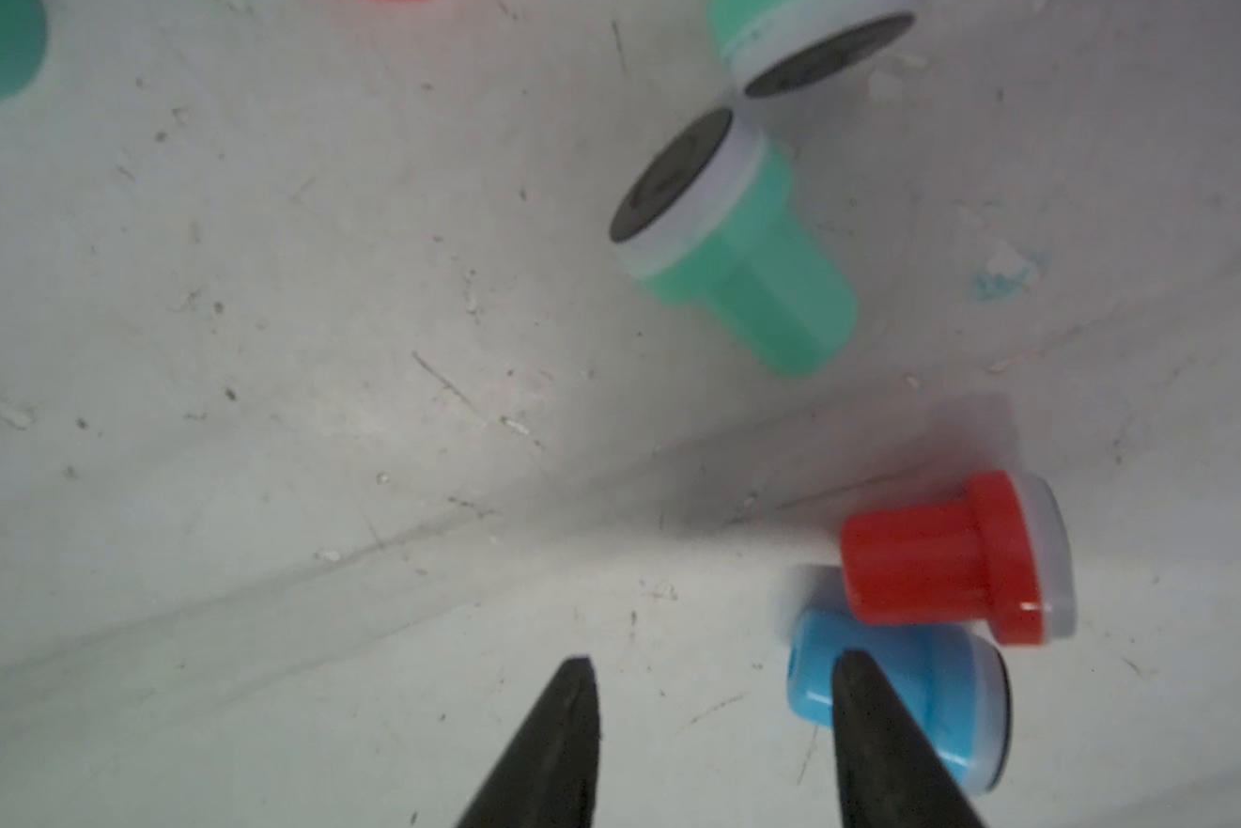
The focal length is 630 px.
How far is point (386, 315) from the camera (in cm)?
10.7
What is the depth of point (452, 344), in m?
0.11
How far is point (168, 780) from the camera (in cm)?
13.6
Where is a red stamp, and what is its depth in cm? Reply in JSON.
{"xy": [954, 559], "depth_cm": 10.4}
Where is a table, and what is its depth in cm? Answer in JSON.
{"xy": [209, 460], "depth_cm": 11.4}
